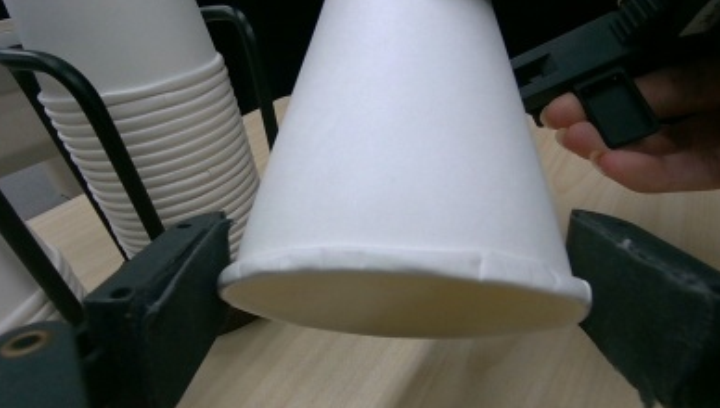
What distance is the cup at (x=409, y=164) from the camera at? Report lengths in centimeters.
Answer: about 7.1cm
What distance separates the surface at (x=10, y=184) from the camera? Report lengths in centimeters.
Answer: about 161.8cm
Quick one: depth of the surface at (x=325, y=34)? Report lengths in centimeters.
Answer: about 9.9cm
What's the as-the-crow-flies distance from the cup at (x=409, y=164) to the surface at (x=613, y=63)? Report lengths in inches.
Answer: about 4.7in
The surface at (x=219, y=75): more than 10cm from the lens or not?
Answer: yes
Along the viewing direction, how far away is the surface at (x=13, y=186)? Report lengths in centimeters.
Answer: about 164.6cm
